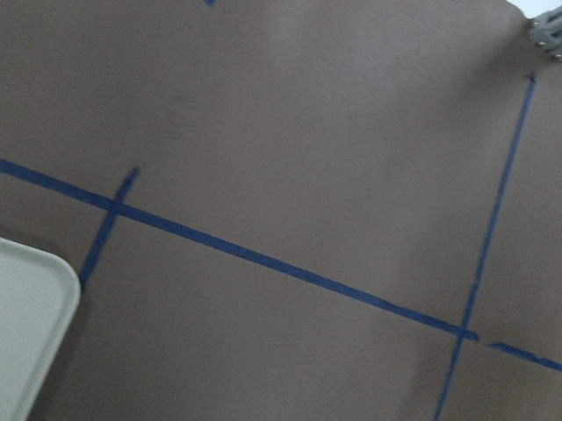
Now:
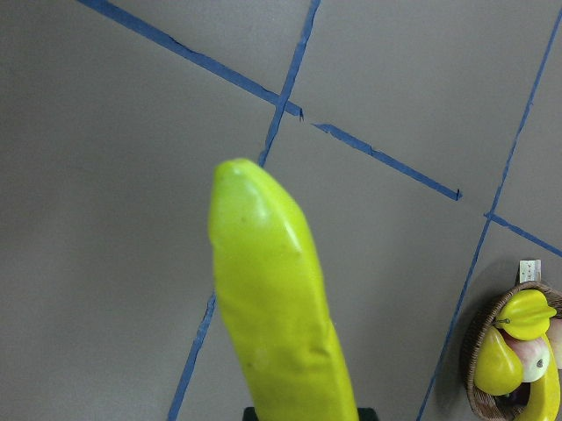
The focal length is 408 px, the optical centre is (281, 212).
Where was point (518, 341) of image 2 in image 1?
out of view
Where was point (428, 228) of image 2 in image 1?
out of view
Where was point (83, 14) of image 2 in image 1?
[337, 299]
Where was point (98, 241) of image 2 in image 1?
out of view
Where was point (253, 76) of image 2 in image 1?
[443, 317]
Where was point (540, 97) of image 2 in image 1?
out of view
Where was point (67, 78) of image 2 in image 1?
[326, 343]
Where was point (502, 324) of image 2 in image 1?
out of view
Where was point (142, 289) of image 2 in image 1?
out of view
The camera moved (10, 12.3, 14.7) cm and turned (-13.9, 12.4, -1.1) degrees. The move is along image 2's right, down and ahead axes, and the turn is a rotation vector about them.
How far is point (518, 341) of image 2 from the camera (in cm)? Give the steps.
Same point in image 1: out of view, so can't triangulate
Estimated depth ≈ 61.0 cm
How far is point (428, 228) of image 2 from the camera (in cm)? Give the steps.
Same point in image 1: out of view, so can't triangulate
Estimated depth ≈ 53.1 cm
